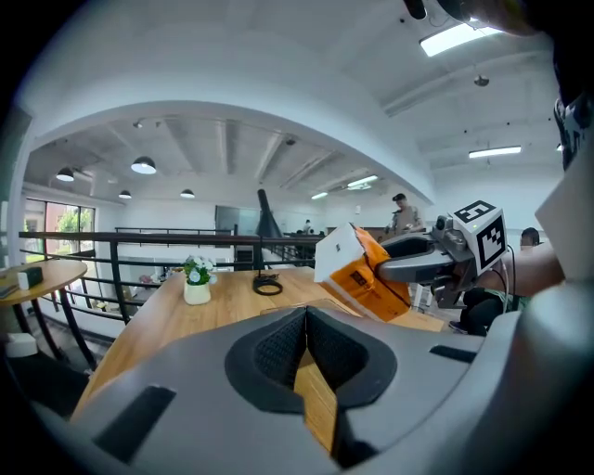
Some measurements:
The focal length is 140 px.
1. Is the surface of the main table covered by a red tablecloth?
No, the wooden surface of the table is bare.
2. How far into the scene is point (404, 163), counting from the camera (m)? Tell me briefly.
Depth: 2.18 meters.
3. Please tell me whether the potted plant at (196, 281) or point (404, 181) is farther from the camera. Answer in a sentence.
I think point (404, 181).
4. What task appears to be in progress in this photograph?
A gripper appears to be handling an orange and white package above a wooden table.
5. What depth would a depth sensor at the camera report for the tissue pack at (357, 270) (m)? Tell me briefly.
Approximately 0.16 meters.
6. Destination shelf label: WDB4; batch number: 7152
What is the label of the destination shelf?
WDB4
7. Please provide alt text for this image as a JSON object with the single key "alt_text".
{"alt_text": "Wide-angle view from a gripper over a wooden table in a bright indoor space with a dark railing and ceiling lights."}
